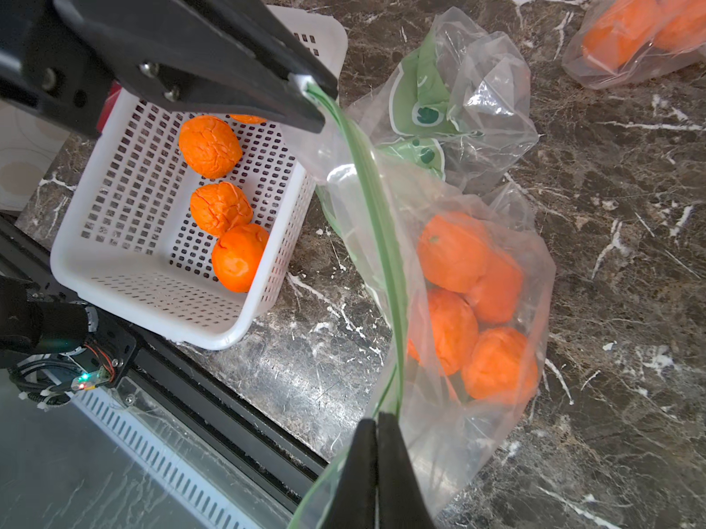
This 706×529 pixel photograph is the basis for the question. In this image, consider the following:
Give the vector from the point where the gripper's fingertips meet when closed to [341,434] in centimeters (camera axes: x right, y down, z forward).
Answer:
(-2.1, 13.3, 25.0)

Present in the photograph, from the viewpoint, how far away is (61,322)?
411mm

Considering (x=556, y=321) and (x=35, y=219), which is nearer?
(x=556, y=321)

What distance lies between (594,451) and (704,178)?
0.301 metres

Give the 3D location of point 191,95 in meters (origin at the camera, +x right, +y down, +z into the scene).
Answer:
(-0.070, -0.069, 0.136)

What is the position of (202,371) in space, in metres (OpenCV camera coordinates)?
(-0.196, 0.132, 0.408)

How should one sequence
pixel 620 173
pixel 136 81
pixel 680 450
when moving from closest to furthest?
pixel 136 81
pixel 680 450
pixel 620 173

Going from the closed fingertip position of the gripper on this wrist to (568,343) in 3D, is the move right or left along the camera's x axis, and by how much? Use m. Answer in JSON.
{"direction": "right", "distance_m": 0.224}

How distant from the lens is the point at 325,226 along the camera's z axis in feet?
1.300

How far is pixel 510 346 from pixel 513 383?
0.030 m

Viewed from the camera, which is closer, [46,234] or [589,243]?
[589,243]

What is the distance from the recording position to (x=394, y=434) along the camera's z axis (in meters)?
0.081

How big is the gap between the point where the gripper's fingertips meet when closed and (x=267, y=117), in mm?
129

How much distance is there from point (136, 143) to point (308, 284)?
0.885 feet

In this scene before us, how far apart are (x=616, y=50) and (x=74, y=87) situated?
42.5 cm

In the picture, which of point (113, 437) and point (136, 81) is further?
point (113, 437)

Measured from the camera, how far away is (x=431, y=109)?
363 millimetres

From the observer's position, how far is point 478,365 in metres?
0.253

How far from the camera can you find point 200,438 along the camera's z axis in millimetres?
389

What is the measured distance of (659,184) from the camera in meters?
0.303

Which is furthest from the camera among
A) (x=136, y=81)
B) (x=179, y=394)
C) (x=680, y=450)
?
(x=179, y=394)

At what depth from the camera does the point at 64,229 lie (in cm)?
35.9

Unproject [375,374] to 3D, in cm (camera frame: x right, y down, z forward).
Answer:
(2.8, 12.0, 34.7)

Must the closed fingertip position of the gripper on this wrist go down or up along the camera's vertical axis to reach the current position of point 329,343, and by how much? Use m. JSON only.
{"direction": "down", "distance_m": 0.040}

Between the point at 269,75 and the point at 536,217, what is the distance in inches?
13.01

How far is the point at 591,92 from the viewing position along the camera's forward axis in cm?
34.1

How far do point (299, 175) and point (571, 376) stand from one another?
1.126ft
